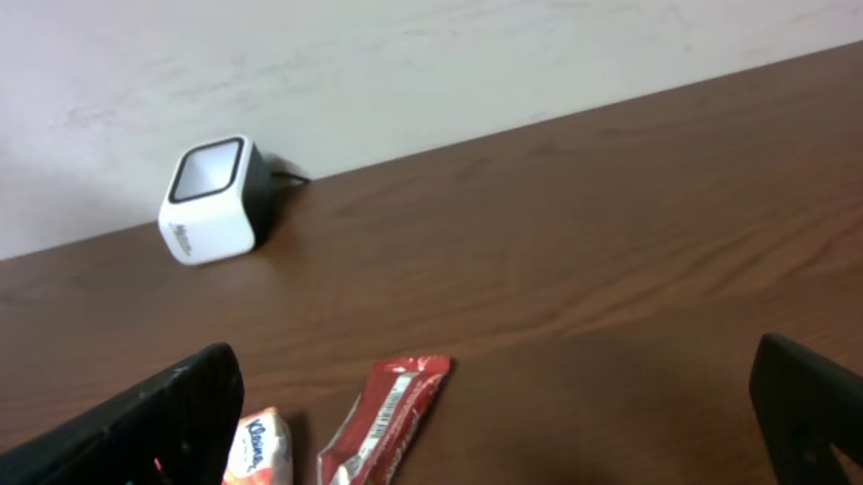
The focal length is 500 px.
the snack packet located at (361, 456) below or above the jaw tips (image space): below
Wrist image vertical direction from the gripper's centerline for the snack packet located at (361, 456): down
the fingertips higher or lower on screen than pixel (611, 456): higher
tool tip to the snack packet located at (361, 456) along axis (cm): 9.7
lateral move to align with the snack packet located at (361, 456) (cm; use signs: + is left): +6.2
